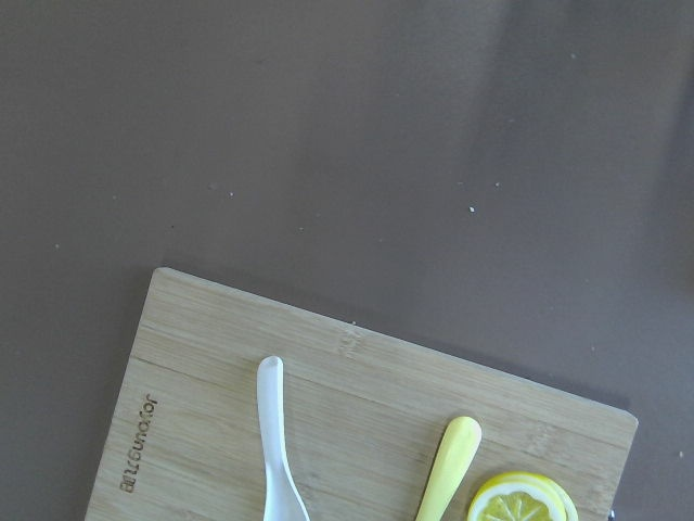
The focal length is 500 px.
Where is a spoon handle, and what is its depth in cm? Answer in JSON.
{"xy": [459, 445], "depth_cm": 31.2}
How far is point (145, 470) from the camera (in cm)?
34.2
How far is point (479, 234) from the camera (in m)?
0.34
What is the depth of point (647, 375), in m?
0.32
